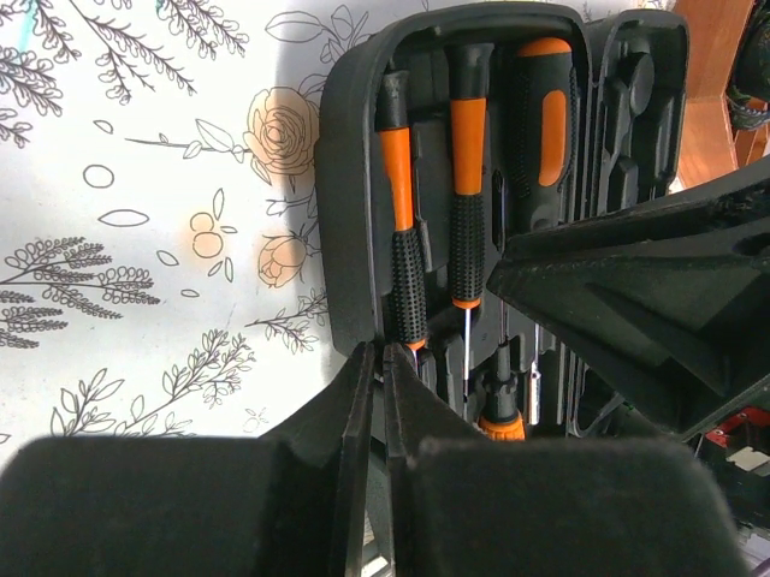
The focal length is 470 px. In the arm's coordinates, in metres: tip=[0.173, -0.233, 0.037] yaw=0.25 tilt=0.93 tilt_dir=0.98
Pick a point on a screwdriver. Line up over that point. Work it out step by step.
Screwdriver: at (407, 297)
Where the gripper would land: (317, 327)
Error right in the image ~ 0.018 m
Error up in the image ~ 0.013 m
Image right, in the arm's axes = (cos(yaw), sin(yaw)) = (cos(0.25), sin(0.25)) = (0.969, 0.247)
Image up, in the arm's axes = (-sin(yaw), cos(yaw)) = (-0.247, 0.969)
Move = error right * image right + error up * image up = 0.018 * (0.969, 0.247) + 0.013 * (-0.247, 0.969) = (0.014, 0.017) m
Goal = tip + move = (0.173, -0.233) + (0.014, 0.017) = (0.187, -0.216) m
Length of the move = sqrt(0.014**2 + 0.017**2) = 0.022 m
Lined up before the move (within 0.02 m)? 0.022 >= 0.02, so no
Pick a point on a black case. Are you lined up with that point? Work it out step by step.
Black case: at (351, 180)
Where the gripper would land: (317, 327)
Error right in the image ~ -0.005 m (measured parallel to the ground, though from here the point appears right of the landing spot)
Error up in the image ~ 0.053 m
Image right, in the arm's axes = (cos(yaw), sin(yaw)) = (cos(0.25), sin(0.25)) = (0.969, 0.247)
Image up, in the arm's axes = (-sin(yaw), cos(yaw)) = (-0.247, 0.969)
Move = error right * image right + error up * image up = -0.005 * (0.969, 0.247) + 0.053 * (-0.247, 0.969) = (-0.018, 0.050) m
Goal = tip + move = (0.173, -0.233) + (-0.018, 0.050) = (0.155, -0.183) m
Length of the move = sqrt((-0.018)**2 + 0.050**2) = 0.053 m
Lined up (within 0.02 m)? 0.053 >= 0.02, so no
